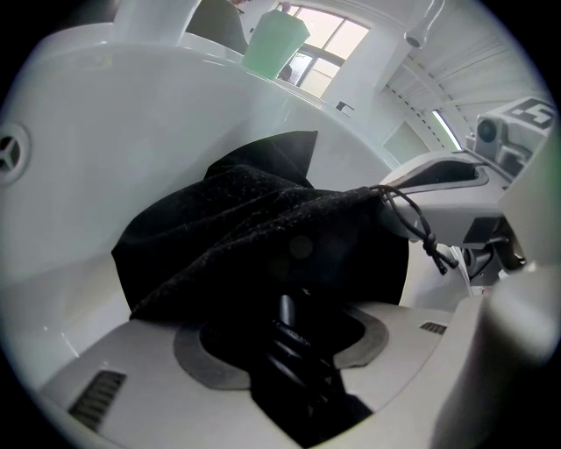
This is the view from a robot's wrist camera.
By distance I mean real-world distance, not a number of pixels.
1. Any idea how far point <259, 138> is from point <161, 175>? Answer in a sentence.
The straight-line distance between point <259, 138> and point <161, 175> is 14.0 centimetres.
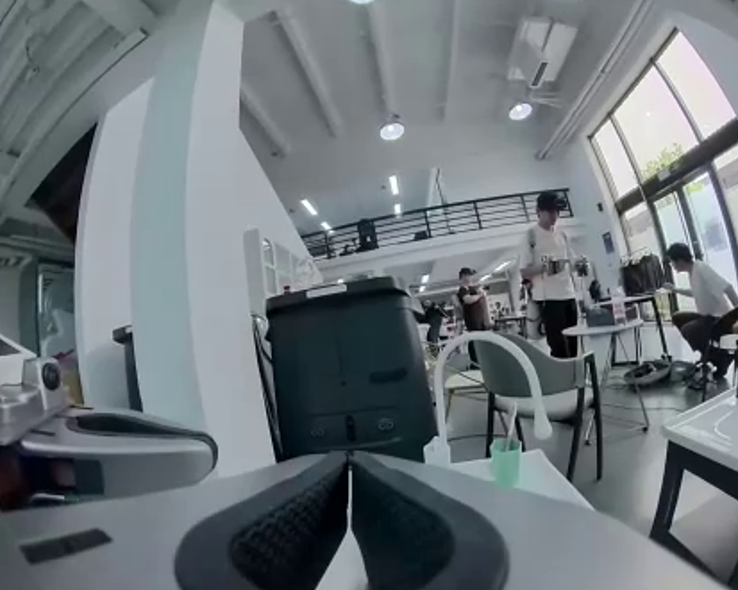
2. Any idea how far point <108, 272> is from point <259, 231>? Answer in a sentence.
The straight-line distance between point <108, 272> and point <259, 231> is 138.4 centimetres.
